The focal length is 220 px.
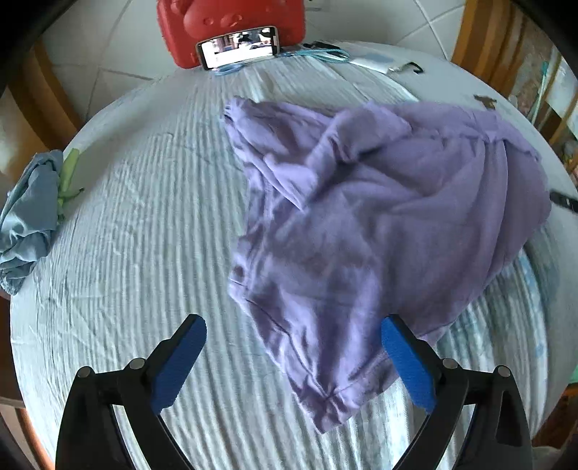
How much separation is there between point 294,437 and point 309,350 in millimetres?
63

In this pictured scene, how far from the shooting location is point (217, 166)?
19.4 cm

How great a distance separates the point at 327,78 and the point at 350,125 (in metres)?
0.195

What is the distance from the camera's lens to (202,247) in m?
0.159

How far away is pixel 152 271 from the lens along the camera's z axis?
0.504 feet

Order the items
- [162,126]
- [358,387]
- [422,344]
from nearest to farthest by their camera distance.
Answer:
[422,344] < [358,387] < [162,126]

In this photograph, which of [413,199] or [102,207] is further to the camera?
[102,207]

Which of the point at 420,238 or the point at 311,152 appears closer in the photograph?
the point at 420,238

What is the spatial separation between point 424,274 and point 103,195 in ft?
1.122

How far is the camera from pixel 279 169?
163mm

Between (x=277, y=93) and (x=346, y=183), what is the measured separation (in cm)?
19.9

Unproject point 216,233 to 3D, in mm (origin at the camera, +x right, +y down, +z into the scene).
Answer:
(-58, -13, 164)

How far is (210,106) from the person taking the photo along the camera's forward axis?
25.0cm

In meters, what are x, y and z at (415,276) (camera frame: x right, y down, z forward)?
(0.080, 0.017, 0.127)

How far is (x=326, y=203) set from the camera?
154 millimetres

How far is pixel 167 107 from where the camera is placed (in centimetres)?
27.0

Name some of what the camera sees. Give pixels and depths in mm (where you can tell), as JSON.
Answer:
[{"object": "crumpled blue cloth", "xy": [28, 216]}, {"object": "round table", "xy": [144, 224], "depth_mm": 173}, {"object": "rumpled purple garment", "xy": [379, 224], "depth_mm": 140}]

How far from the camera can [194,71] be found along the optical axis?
1.134ft
